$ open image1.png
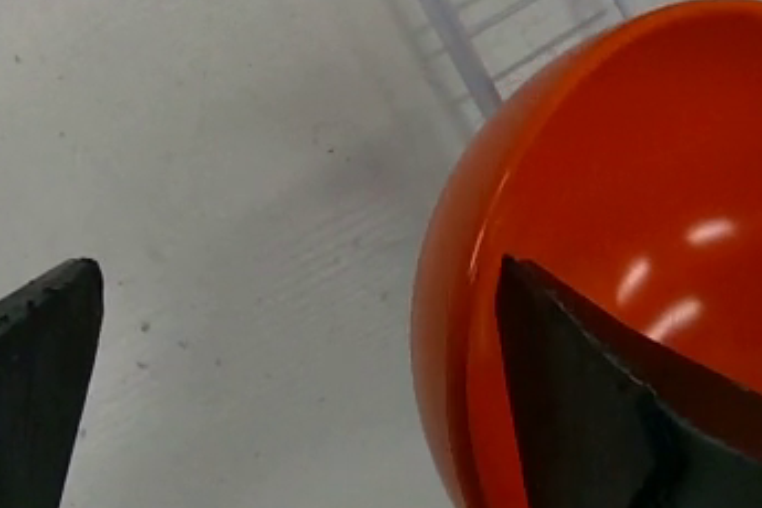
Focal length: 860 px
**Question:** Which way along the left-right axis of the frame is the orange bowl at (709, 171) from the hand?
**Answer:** Right

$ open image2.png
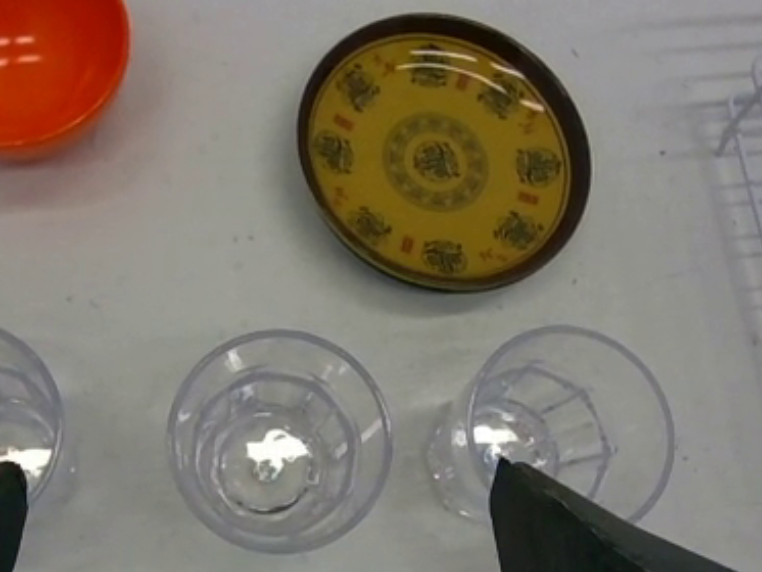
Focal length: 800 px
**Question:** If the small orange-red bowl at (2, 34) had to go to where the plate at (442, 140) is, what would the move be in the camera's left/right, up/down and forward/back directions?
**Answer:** 217 millimeters to the right, 44 millimeters down, 26 millimeters forward

